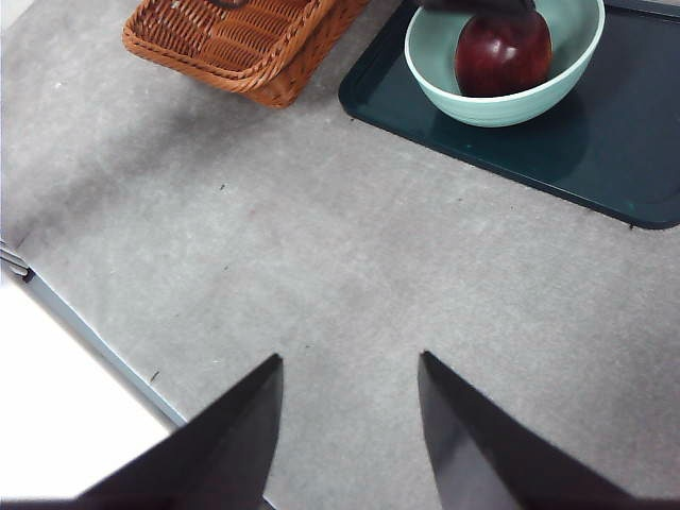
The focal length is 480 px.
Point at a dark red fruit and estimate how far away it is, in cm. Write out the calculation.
Position in the image: (504, 52)
Edges: (455, 58), (550, 50)
Apparent size = √((550 − 455)² + (58 − 50)²) = 95 px
Real size ≈ 5.9 cm
Depth = focal length × real size / apparent size = 480 × 5.9 / 95 = 29.8 cm
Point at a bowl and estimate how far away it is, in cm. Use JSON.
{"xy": [575, 21], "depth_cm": 31.3}
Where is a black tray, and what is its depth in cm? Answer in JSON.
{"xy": [600, 151], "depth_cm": 30.8}
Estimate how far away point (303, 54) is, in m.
0.390
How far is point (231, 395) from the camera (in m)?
0.098
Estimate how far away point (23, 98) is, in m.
0.560
